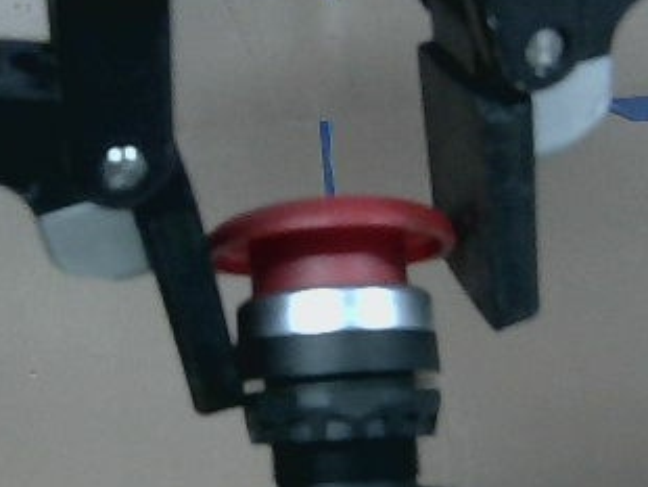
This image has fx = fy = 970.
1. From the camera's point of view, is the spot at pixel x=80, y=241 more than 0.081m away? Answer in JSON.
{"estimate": true}
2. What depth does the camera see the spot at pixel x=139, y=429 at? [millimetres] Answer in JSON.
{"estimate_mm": 381}
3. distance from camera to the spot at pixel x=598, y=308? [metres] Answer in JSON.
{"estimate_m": 0.388}
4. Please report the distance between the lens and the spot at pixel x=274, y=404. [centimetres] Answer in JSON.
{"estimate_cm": 14.0}
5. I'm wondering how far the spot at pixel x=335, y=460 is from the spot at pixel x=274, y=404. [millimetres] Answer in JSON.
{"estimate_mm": 12}
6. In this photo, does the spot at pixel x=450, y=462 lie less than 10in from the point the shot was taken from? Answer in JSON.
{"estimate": false}
